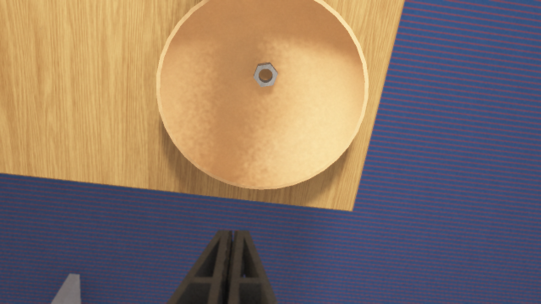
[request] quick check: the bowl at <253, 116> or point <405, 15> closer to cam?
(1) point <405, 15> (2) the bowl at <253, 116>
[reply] 2
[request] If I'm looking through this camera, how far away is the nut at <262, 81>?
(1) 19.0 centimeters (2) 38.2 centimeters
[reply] 2
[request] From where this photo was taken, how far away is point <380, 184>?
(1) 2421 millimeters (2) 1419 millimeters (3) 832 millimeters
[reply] 2
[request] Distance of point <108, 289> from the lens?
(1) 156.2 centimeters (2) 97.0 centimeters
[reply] 1
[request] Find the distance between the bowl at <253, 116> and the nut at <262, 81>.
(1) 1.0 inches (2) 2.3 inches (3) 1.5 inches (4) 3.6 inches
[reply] 3
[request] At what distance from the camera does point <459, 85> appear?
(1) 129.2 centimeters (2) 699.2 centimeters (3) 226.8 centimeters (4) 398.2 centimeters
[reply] 1
